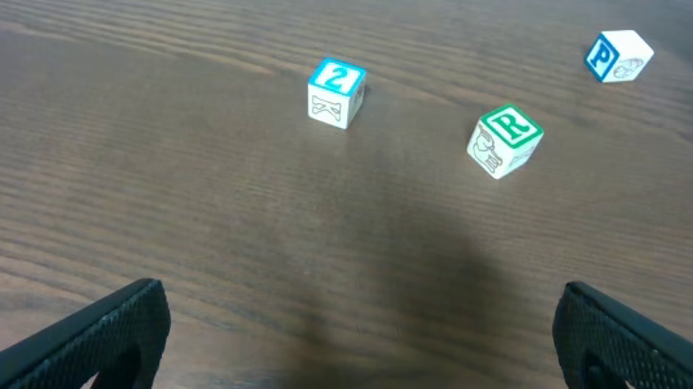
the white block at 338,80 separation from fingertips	188 millimetres
